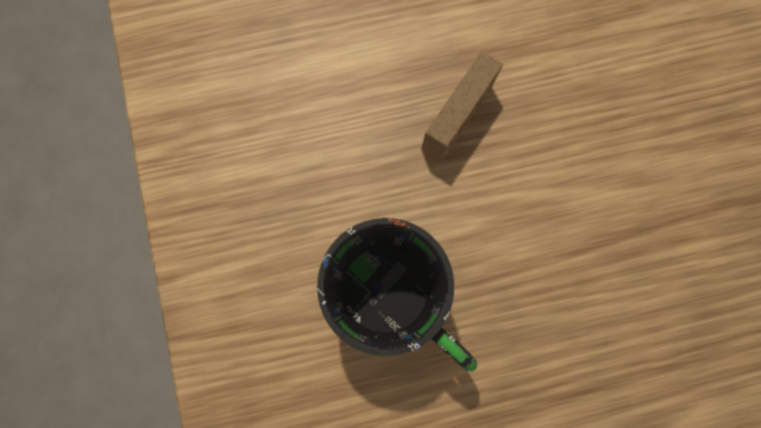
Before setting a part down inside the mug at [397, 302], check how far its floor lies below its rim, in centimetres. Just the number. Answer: 8.3
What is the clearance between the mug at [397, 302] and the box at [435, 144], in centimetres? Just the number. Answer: 6.9
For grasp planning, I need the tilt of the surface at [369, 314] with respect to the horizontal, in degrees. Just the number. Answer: 0
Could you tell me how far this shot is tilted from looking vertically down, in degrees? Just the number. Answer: 9
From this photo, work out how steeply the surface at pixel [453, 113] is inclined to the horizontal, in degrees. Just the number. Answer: 0
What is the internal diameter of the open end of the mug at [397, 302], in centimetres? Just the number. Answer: 7.8
